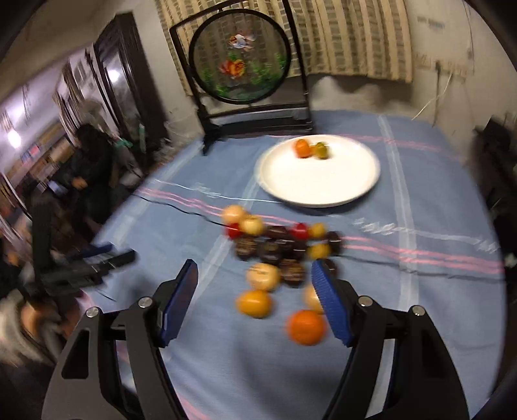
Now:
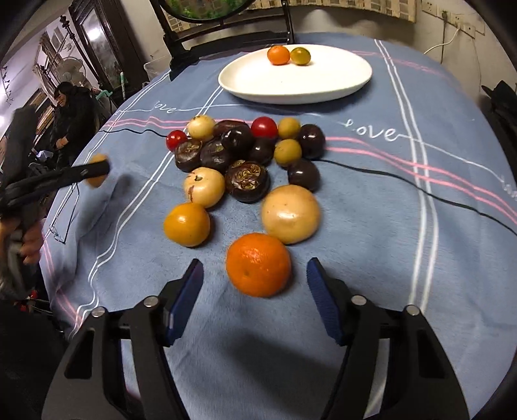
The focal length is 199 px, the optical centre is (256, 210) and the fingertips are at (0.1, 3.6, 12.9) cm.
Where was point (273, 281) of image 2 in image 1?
[316, 336]
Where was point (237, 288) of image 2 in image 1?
[296, 341]
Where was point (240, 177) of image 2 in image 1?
[290, 272]
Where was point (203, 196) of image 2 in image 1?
[267, 286]
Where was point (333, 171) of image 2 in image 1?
[348, 264]
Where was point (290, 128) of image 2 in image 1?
[320, 235]
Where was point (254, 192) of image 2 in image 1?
[299, 282]
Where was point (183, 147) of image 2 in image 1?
[241, 242]
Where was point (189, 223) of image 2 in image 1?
[260, 304]
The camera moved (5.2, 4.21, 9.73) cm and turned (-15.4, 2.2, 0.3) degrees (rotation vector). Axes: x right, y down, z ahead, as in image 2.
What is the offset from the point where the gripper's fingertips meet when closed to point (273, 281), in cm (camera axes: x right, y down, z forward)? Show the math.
Same point in image 1: (316, 336)
Lens distortion: too large to triangulate
Depth by eye: about 11.8 cm
Right of the camera: about 1.1 cm
Down from the camera: about 4.4 cm
From the fingertips = (right, down, depth) - fingertips = (1.1, 4.4, 11.8) - (0.1, 3.6, 12.9) = (1.0, 0.8, -1.1) cm
Between the fingers? yes
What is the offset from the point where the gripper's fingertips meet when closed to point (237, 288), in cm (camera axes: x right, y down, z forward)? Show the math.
Same point in image 1: (296, 341)
Lens distortion: too large to triangulate
Depth by eye: about 12.9 cm
Right of the camera: about -1.3 cm
Down from the camera: about 5.3 cm
From the fingertips = (right, down, depth) - fingertips = (-1.3, 5.3, 12.9) - (0.1, 3.6, 12.9) = (-1.4, 1.7, 0.0) cm
Between the fingers? maybe
